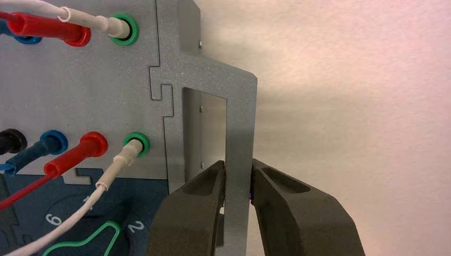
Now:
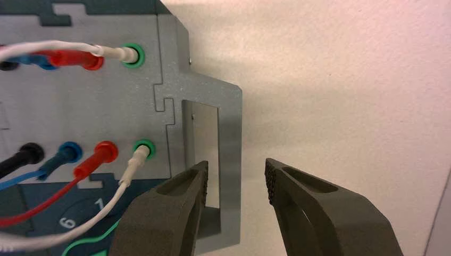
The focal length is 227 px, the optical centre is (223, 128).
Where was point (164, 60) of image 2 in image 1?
moved
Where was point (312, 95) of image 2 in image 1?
[418, 93]
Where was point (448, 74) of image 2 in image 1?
out of view
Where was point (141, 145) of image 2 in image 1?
moved
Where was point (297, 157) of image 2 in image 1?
[386, 163]
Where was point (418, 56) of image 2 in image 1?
out of view
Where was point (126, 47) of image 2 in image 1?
moved
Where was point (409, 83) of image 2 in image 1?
out of view
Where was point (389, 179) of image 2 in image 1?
out of view
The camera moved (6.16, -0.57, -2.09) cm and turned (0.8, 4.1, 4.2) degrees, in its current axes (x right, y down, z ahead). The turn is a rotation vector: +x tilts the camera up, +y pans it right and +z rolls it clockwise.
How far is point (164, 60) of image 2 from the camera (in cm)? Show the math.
In image 1: it moved, so can't triangulate
Estimated depth ≈ 13.2 cm
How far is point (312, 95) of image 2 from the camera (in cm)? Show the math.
In image 1: (418, 93)
Lens distortion: small
Corrected for the turn = (418, 93) rotated by (-0.8, -4.1, -4.2) degrees = (388, 85)
Parallax in x = 388 − 312 = 76 px
Pixels from centre = 388 − 223 = 165 px
Depth = (focal length × move right − pixels from centre × move ahead) ÷ parallax = (227 × 6.16 − 165 × (-2.09)) ÷ 76 = (1398.32 − (-344.85)) ÷ 76 = 1743.17 ÷ 76 = 22.9 cm
